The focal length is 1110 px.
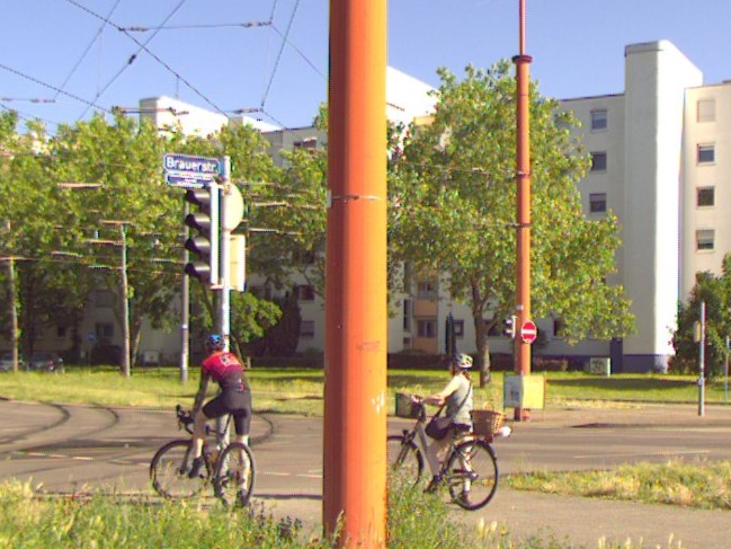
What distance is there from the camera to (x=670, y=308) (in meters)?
71.7

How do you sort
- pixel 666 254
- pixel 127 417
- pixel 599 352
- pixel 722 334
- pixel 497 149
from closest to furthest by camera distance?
pixel 127 417, pixel 497 149, pixel 722 334, pixel 599 352, pixel 666 254

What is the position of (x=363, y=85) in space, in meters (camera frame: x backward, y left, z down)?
(-7.76, 0.01, -1.25)

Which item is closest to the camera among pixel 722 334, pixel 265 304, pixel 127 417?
pixel 127 417

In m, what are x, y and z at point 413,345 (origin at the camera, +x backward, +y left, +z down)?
(-77.08, -3.46, 4.82)

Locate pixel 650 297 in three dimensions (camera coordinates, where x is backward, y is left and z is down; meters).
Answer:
(-69.76, -18.17, 1.37)

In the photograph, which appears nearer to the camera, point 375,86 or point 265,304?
point 375,86

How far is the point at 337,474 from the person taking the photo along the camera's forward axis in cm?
754

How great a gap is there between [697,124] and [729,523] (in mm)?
66999

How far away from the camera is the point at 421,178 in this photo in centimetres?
5488

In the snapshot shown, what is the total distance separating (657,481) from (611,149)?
6558cm

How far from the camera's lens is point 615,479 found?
41.9ft

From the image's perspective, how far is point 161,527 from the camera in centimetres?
738

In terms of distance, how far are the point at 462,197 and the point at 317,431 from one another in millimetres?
44289

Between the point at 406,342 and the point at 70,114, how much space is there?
93.2 feet

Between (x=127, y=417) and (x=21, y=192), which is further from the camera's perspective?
(x=21, y=192)

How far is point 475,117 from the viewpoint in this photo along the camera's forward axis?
2269 inches

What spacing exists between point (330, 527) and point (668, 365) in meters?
60.0

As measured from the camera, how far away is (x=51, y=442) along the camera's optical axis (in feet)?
68.2

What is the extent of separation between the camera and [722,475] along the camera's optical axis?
40.4 ft

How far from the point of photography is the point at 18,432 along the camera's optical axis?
925 inches

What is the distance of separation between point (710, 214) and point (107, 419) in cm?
5363

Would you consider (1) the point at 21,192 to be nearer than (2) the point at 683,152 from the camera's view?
Yes
